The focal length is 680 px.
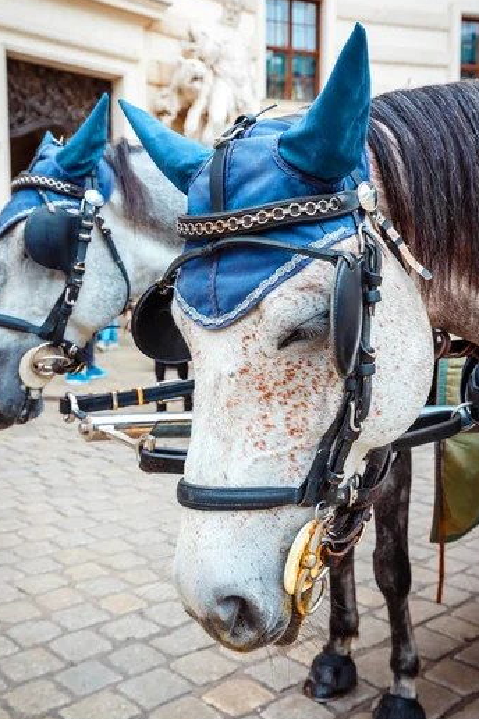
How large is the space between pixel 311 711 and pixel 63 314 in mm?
1646

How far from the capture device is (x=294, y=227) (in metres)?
1.15

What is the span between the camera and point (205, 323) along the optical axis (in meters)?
1.16

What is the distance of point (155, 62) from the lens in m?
12.5

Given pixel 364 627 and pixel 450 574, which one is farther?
pixel 450 574

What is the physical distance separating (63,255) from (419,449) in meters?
4.13

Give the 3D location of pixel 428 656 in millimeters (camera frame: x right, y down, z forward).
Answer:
(705, 1111, 2539)

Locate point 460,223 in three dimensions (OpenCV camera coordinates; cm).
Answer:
(46, -28, 141)

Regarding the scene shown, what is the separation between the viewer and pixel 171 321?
1.62 meters

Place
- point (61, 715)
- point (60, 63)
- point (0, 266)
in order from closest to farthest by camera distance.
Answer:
point (61, 715)
point (0, 266)
point (60, 63)

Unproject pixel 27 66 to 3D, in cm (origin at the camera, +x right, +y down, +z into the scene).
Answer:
(-340, -470, 1096)

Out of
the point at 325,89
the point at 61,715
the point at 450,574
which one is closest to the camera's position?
the point at 325,89

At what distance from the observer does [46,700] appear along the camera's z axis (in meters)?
2.25

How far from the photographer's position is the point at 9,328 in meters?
2.57

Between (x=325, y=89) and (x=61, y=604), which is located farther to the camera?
(x=61, y=604)

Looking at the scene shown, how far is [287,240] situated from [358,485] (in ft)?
1.73

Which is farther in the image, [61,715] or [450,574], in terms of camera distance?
[450,574]

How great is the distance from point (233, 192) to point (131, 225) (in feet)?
5.62

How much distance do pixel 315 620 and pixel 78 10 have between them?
39.1ft

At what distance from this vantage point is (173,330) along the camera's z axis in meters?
1.64

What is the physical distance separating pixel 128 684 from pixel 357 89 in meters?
2.08

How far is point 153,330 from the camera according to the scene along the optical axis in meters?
1.60

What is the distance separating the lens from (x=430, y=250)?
1.39 m
